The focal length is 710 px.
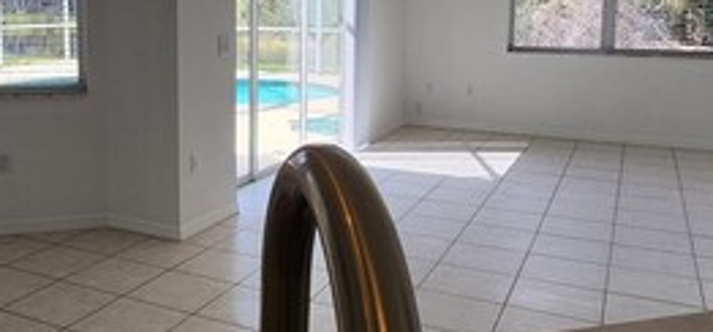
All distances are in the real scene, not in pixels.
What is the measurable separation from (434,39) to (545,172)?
215cm

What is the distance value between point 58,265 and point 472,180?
307 cm

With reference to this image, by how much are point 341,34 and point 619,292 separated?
3.43 metres

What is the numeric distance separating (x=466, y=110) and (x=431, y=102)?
36cm

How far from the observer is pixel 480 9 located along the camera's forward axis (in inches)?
280

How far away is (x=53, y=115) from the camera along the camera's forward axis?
377 cm

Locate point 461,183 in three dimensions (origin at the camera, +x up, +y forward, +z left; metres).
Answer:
(-0.10, 5.35, -0.70)

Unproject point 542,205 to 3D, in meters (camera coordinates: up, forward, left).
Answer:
(-0.23, 4.90, -1.14)

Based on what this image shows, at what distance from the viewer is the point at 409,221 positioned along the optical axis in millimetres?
4449

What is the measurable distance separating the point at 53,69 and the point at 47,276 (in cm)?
124

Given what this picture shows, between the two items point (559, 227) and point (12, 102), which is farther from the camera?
point (559, 227)

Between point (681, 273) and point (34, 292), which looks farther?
point (681, 273)

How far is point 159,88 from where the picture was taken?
12.3ft

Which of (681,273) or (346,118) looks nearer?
(681,273)

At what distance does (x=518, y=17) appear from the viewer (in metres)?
7.10

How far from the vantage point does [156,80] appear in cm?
375

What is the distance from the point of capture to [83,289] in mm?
3179

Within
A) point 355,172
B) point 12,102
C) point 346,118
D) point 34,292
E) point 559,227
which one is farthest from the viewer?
point 346,118

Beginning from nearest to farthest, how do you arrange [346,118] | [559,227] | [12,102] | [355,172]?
[355,172] → [12,102] → [559,227] → [346,118]

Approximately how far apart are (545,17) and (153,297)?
5.11 meters

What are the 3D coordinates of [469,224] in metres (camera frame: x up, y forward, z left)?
(-0.32, 4.43, -0.62)

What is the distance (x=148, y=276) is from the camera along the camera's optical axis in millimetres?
3381

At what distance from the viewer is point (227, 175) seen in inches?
169
